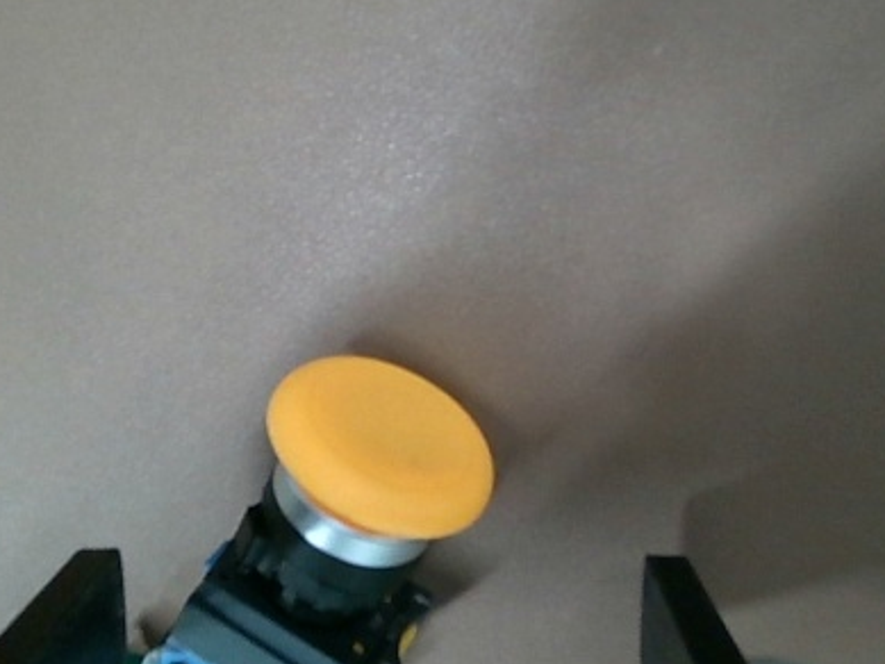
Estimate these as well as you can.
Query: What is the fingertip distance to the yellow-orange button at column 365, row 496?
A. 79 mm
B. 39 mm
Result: B
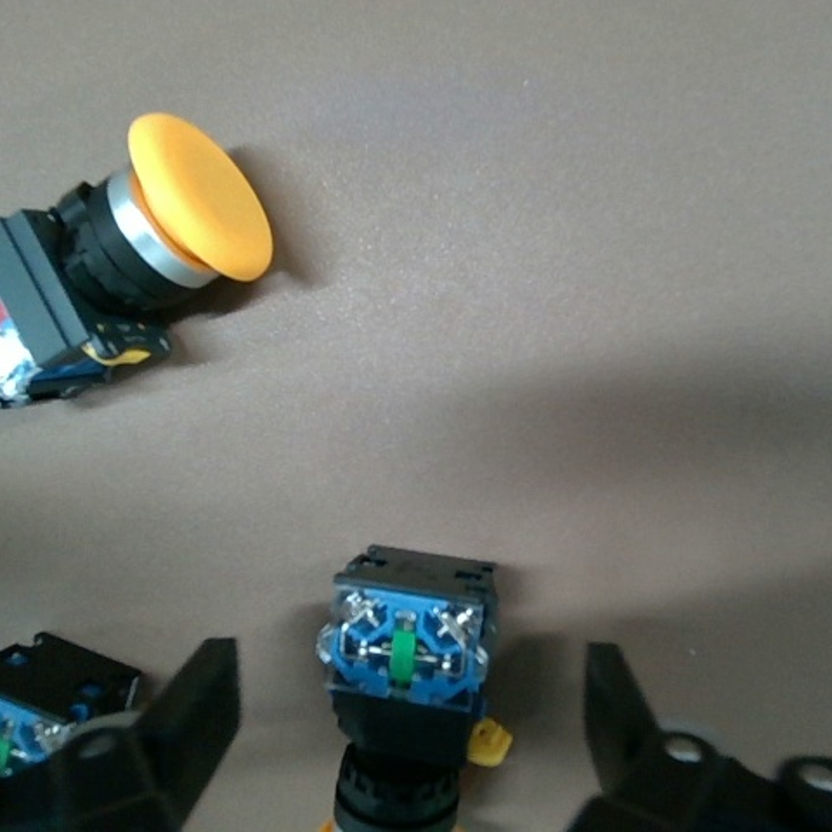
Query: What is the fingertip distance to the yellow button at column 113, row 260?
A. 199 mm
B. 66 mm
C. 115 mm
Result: C
